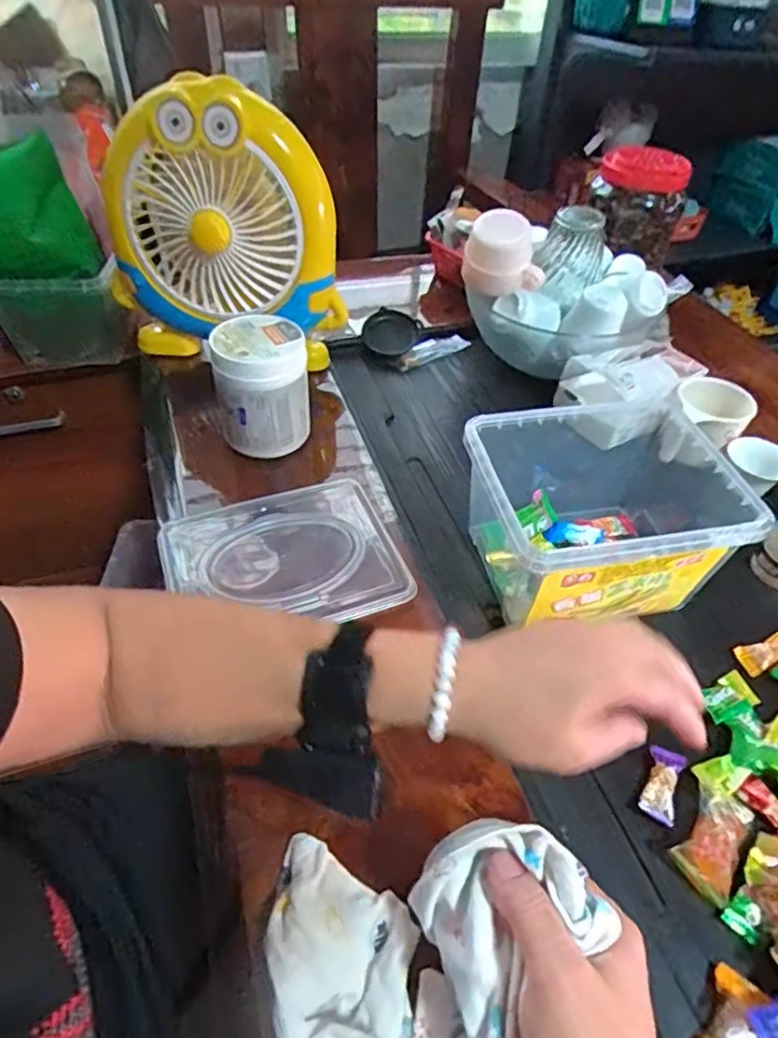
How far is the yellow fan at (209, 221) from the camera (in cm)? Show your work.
Edge pixels: (195, 71), (195, 356)
Physical size ≈ 30.5 cm
Apparent size = 356 − 71 = 285 px
Focal length ≈ 610 px
Distance = focal length × physical size / apparent size = 610 × 30.5 / 285 = 65.3 cm
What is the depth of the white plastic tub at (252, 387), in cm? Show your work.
Edge pixels: (259, 314), (259, 459)
Physical size ≈ 14.1 cm
Apparent size = 459 − 314 = 145 px
Distance = focal length × physical size / apparent size = 610 × 14.1 / 145 = 59.3 cm
